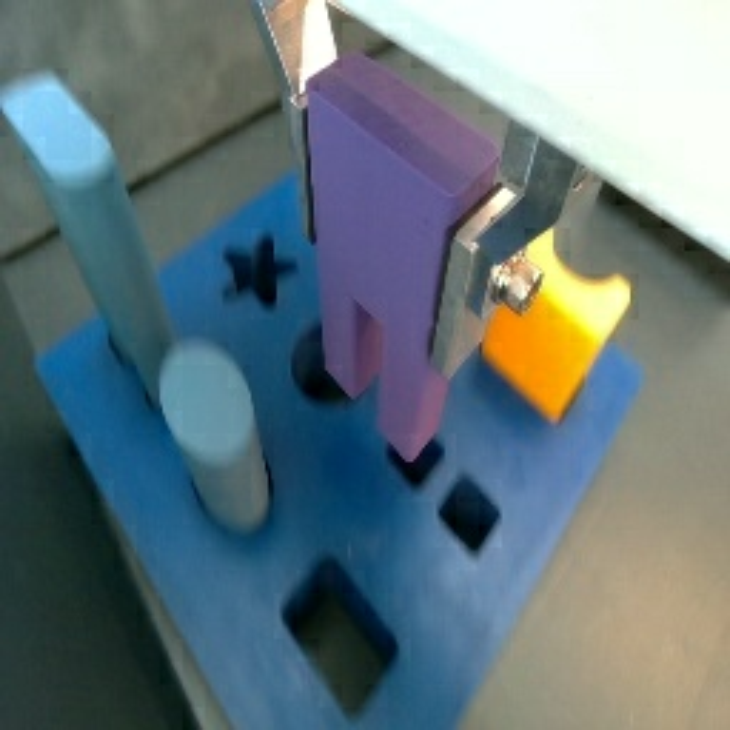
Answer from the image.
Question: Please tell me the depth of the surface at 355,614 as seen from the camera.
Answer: 21.7 cm

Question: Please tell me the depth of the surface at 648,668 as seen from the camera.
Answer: 22.1 cm

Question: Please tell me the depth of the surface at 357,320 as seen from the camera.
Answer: 17.6 cm

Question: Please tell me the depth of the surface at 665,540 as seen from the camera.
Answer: 25.0 cm

